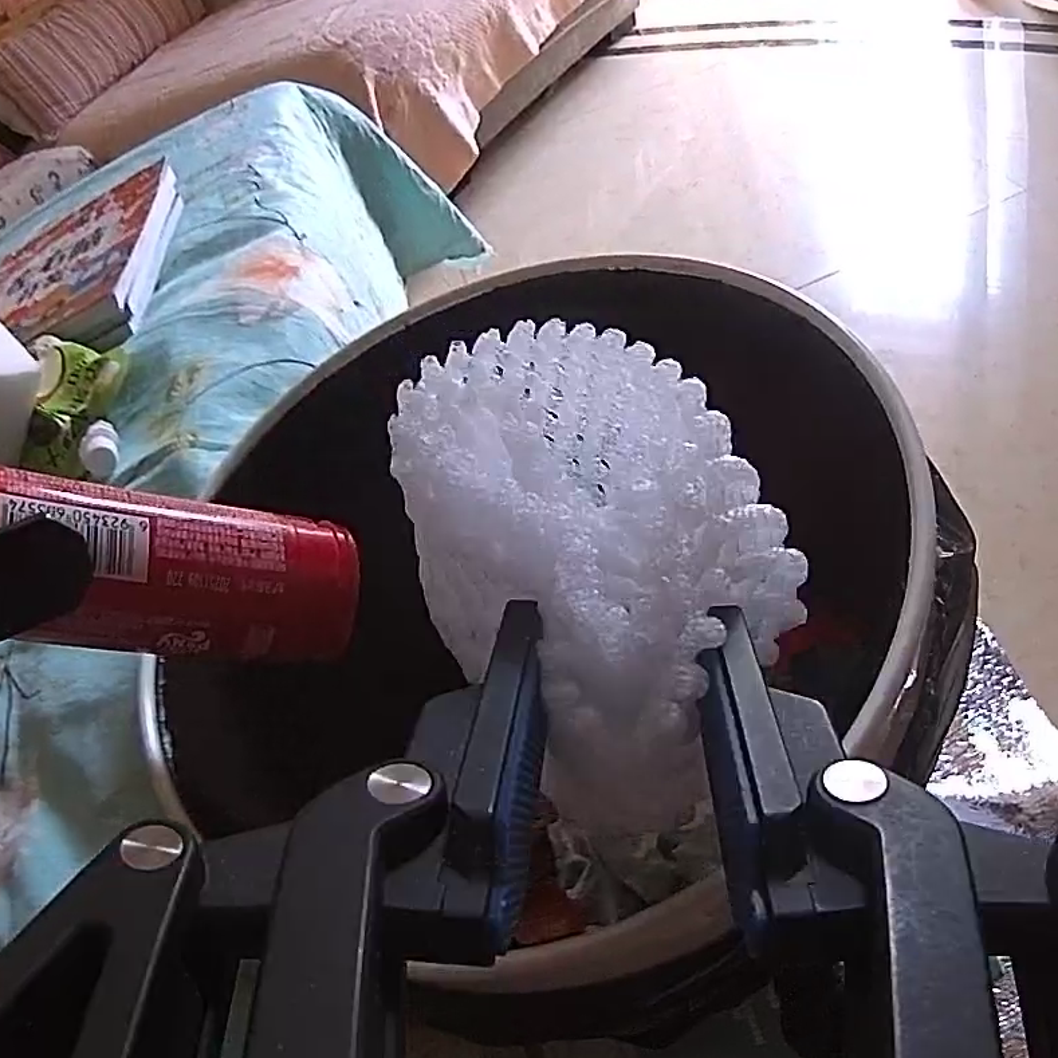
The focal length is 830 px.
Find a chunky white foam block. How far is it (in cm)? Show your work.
Pixel: (563, 469)
Endpoints: (451, 650), (754, 469)
Size in the image = sqrt((754 - 451)^2 + (650 - 469)^2) = 353 px
Real size: about 5.1 cm
Depth = focal length * real size / size in the image = 830 * 5.1 / 353 = 12.0 cm
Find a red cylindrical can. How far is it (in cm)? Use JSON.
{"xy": [183, 579], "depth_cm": 14.7}
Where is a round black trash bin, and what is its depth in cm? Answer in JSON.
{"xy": [243, 743], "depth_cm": 19.0}
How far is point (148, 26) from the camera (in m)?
1.922
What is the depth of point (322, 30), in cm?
126.1
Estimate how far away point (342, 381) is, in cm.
25.3
